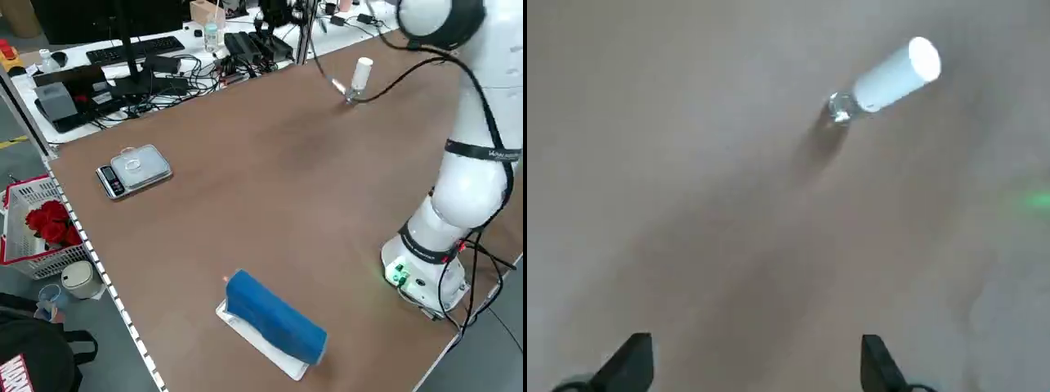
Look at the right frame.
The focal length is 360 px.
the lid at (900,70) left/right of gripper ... Right.
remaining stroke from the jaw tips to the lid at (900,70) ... 34.3 centimeters.
